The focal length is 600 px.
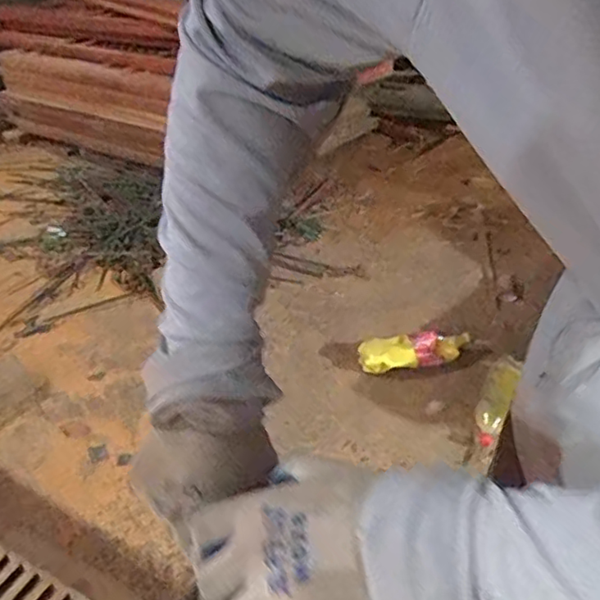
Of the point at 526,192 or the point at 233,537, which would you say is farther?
the point at 233,537

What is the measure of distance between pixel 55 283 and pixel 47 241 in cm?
39.0

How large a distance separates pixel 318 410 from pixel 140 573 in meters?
0.617

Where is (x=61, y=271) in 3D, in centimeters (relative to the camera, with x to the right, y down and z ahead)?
(-96.5, -11.5, 244.1)

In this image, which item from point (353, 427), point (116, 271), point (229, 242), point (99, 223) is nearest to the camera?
point (229, 242)

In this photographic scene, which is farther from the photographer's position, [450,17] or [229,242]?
[229,242]

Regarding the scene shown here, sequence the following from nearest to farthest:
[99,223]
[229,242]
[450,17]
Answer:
[450,17], [229,242], [99,223]

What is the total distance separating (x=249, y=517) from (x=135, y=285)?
2.051 m

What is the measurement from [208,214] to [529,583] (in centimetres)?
26.8

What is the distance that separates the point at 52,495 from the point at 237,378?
1.313 meters

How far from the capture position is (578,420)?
383mm

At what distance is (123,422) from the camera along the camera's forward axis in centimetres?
171.9

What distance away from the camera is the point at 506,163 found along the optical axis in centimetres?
27.7

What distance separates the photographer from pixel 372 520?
29.8 centimetres

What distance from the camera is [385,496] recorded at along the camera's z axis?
1.000ft

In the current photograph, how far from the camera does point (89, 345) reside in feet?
6.500

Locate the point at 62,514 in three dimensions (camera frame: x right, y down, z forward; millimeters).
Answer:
(-567, 512, 1439)

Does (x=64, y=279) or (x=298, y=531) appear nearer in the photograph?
(x=298, y=531)

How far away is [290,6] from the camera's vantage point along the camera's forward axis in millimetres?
333

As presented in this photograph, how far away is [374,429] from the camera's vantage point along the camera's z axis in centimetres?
157.8

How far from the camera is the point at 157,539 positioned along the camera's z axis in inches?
53.93

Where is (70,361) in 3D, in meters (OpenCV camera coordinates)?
(-0.730, 0.194, 1.911)

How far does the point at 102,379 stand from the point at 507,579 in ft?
5.677
